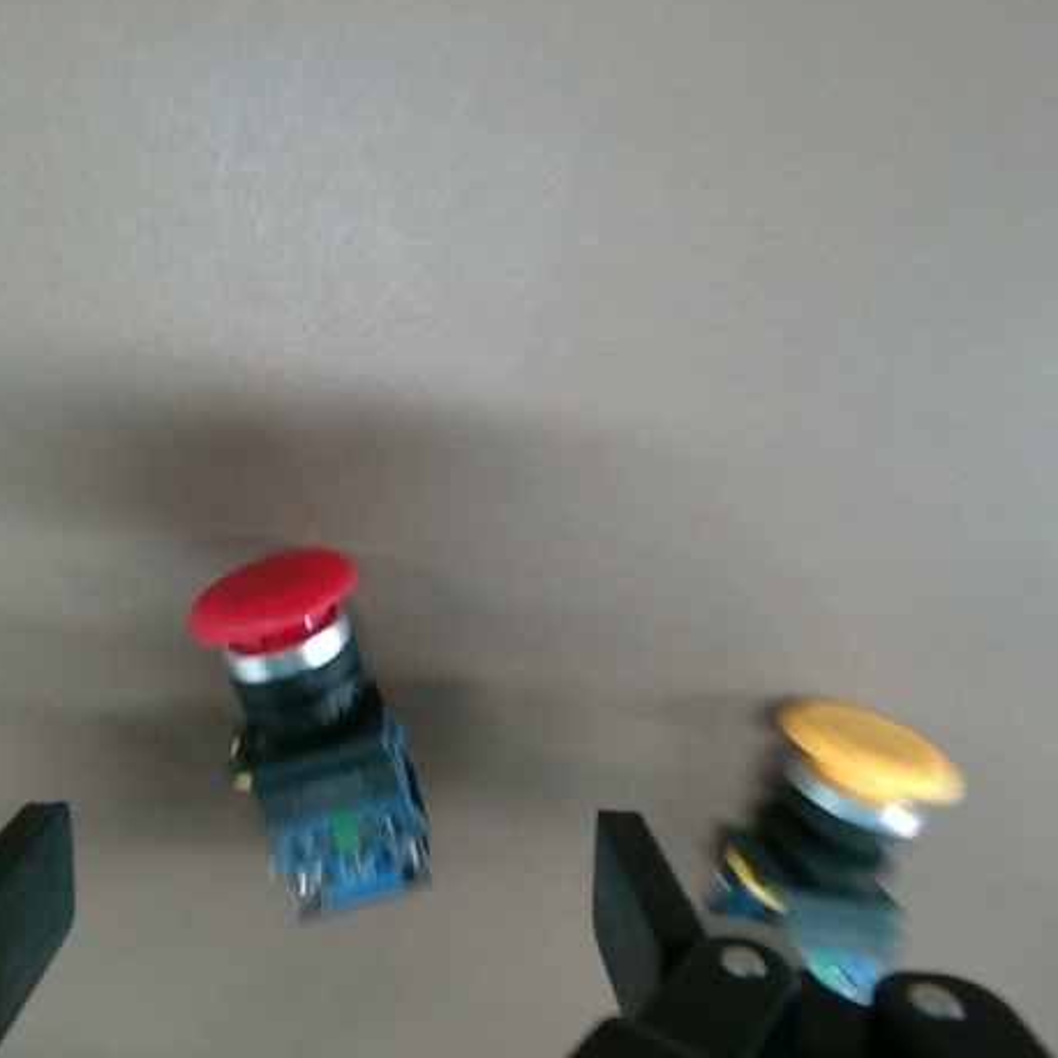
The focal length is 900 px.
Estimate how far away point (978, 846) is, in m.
0.249
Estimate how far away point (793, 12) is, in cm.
20.2
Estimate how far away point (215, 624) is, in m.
0.194
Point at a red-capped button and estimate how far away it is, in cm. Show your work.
Location: (269, 606)
Endpoints: (197, 641), (351, 564)
Apparent span = sqrt((351 - 197)^2 + (641 - 564)^2) = 172 px
Real span ≈ 3.9 cm
Distance = focal length * real span / apparent span = 900 * 3.9 / 172 = 20.4 cm
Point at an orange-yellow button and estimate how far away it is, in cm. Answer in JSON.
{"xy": [860, 751], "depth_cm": 22.0}
